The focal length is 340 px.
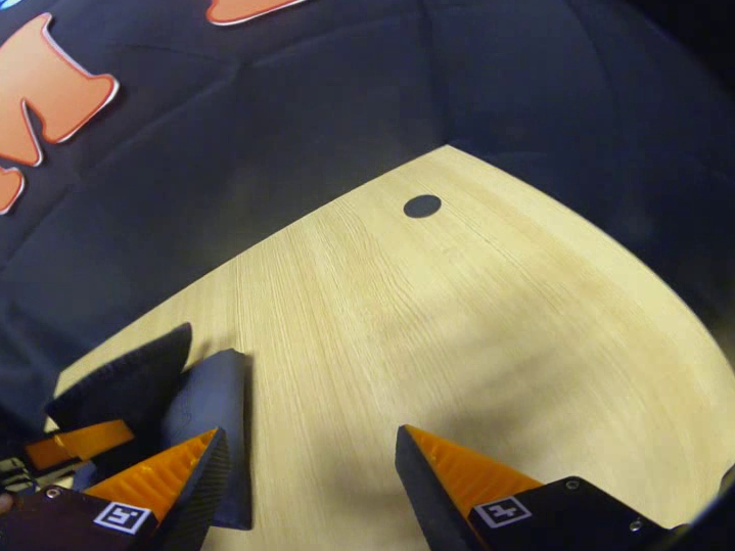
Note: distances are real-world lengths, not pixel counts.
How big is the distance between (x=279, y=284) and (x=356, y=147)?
270 millimetres

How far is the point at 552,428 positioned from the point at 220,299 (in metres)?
0.488

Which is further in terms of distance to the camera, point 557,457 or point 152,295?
point 152,295

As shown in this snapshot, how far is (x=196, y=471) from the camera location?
0.292 ft

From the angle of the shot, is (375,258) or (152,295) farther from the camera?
(152,295)

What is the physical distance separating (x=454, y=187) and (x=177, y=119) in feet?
1.303

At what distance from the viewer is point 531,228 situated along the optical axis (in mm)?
321

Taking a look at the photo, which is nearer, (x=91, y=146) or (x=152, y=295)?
(x=91, y=146)

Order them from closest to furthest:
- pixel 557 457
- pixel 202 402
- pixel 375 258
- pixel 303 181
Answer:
pixel 557 457, pixel 202 402, pixel 375 258, pixel 303 181

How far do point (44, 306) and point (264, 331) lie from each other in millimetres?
570

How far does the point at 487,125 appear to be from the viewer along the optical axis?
48.9 cm

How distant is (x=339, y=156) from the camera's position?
48.7cm

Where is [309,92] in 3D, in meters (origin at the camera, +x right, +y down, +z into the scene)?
(-0.067, -0.295, 0.392)

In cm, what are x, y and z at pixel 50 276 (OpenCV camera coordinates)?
(-61.2, -1.4, 41.8)

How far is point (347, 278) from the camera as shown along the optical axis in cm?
39.1

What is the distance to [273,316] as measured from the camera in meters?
0.400

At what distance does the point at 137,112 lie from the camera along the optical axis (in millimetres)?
317

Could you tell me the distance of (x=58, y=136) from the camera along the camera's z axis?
0.272 meters

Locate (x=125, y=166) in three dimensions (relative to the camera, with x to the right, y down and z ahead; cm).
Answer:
(-34.8, -19.8, 36.5)

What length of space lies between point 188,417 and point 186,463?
0.218 m

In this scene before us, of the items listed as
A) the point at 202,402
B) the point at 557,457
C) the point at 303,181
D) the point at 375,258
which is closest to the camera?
the point at 557,457

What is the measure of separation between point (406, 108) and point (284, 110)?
0.187 metres

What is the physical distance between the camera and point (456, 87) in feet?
1.435
